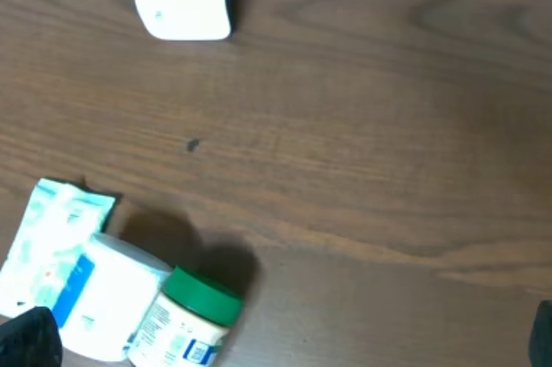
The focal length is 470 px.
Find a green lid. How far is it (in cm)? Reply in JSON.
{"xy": [199, 294], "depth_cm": 37.6}
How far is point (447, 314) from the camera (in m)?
0.412
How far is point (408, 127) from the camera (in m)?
0.456
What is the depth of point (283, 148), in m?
0.462
